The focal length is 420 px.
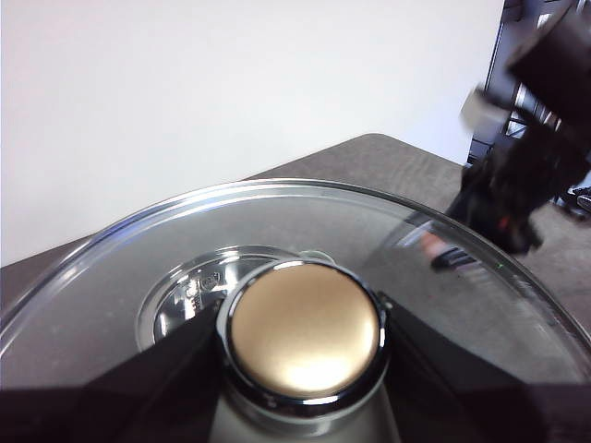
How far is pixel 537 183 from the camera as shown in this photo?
35.4cm

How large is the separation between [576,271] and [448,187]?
334 mm

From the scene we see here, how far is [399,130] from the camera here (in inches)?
55.31

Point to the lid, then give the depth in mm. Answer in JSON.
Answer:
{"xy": [138, 267], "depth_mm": 178}

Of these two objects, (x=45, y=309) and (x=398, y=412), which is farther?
(x=45, y=309)

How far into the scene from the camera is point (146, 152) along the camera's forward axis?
0.850m

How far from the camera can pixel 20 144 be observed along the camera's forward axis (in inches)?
27.45

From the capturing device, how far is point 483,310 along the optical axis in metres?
0.170

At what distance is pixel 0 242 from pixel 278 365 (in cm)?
83.7

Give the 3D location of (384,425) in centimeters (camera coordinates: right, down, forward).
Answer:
(2.1, 5.2, 10.8)

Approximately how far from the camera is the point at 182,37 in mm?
793

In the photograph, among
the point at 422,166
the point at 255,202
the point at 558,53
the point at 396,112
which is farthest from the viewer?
the point at 396,112

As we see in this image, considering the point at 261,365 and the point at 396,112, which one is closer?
the point at 261,365

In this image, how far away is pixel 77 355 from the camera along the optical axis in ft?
0.498

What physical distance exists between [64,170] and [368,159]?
722 mm

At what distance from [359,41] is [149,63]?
0.569 metres

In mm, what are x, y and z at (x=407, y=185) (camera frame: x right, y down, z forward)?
(255, -87, 1014)

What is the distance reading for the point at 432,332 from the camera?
0.102 m
